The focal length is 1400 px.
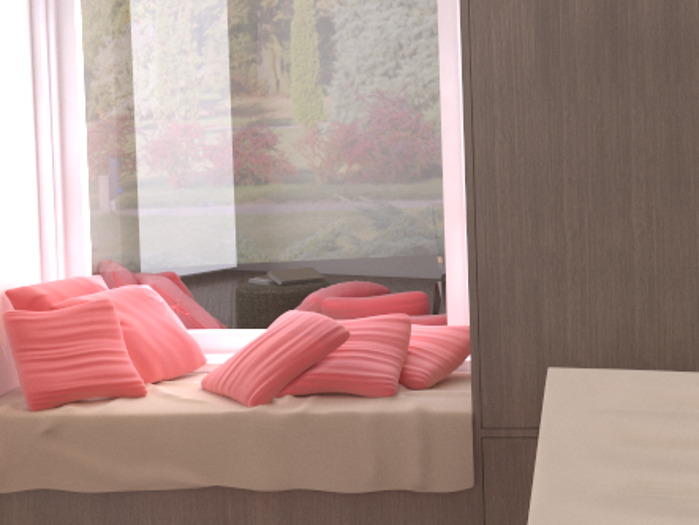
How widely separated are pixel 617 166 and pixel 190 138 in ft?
4.96

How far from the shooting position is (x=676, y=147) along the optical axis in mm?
3614

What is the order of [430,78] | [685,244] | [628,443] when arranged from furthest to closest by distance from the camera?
[430,78] → [685,244] → [628,443]

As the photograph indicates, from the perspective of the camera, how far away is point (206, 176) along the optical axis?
454 centimetres

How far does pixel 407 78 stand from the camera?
4411 millimetres

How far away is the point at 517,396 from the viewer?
12.3ft

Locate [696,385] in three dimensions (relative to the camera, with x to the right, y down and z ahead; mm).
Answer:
(718, 252, 2926)

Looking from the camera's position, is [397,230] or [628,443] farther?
[397,230]

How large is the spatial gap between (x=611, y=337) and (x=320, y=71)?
135 centimetres

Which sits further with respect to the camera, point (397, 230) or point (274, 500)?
point (397, 230)

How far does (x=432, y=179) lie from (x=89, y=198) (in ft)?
3.71

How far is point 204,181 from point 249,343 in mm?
665

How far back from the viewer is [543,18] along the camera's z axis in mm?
3627

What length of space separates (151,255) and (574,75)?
1.63m

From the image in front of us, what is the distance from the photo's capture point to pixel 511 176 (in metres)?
3.68

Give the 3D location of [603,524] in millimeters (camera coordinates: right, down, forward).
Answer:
(512, 526, 2869)

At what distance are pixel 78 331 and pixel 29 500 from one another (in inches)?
19.6

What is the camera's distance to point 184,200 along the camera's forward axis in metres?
4.55

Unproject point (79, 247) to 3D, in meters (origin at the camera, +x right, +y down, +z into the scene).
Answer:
(-0.89, -0.05, 4.60)

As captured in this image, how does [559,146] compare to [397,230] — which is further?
[397,230]

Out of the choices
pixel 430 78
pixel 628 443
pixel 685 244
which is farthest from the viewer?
pixel 430 78

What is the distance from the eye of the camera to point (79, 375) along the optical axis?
158 inches

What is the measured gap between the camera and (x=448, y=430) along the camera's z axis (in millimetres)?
3756
